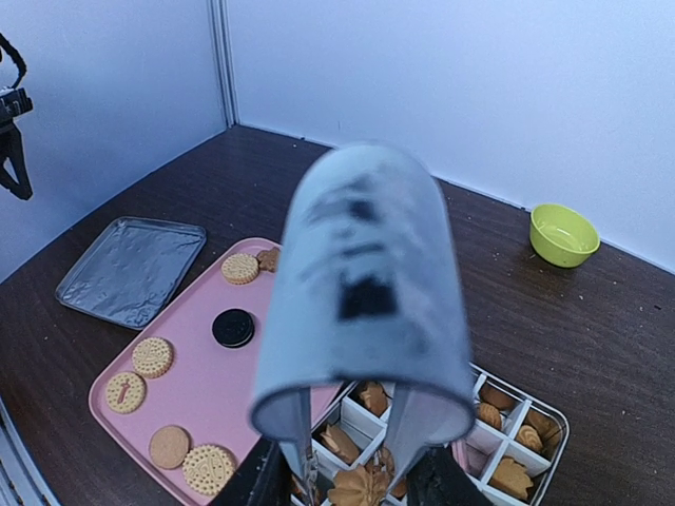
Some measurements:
how much further is the small green bowl @ (563, 233) than the white divided box @ (548, 422) from the cam
In centimetres, please.

22 cm

how much further is the surface at (302, 76) than the surface at (104, 444) from the cam
In centimetres, please.

41 cm

how much further is the surface at (502, 196) than the surface at (476, 83) from the cam
In centimetres, please.

9 cm

Camera distance of the surface at (602, 62)? In centimetres, please.

37 cm

Roughly how far is the white divided box @ (548, 422) from the small green bowl @ (563, 233) in the actual scene? In centimetres, please.

33 cm

